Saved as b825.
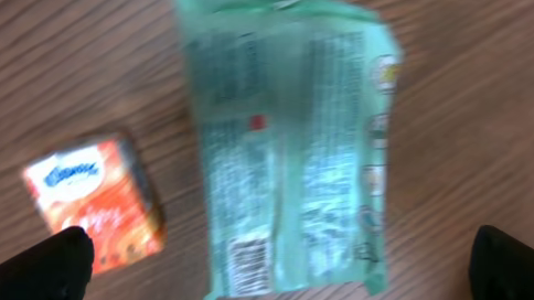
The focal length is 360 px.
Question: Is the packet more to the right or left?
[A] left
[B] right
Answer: [A] left

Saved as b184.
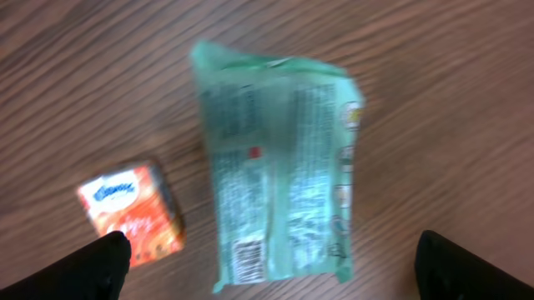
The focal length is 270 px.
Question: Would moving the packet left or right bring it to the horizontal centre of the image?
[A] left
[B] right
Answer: [B] right

